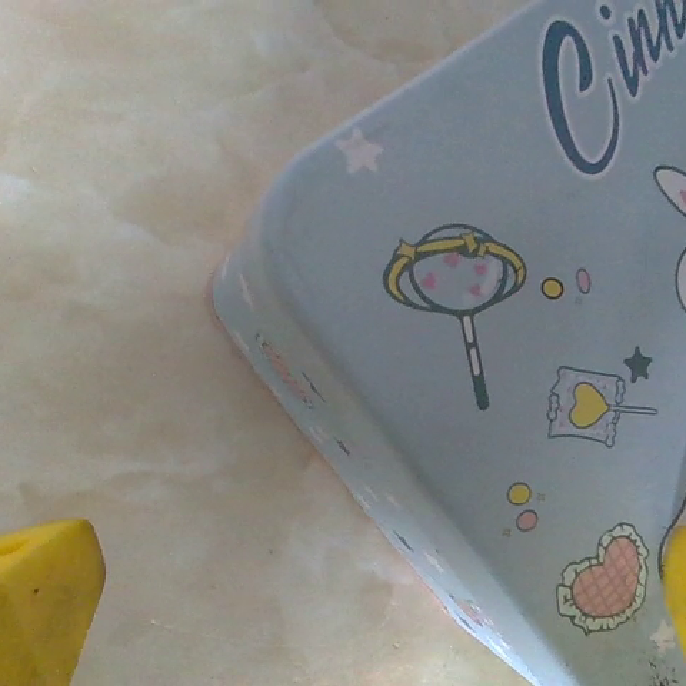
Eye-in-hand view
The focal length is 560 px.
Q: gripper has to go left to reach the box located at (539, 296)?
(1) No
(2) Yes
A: 1
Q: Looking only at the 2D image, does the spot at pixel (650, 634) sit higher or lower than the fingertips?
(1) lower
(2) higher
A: 1
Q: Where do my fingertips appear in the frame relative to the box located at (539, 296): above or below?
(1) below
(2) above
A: 1
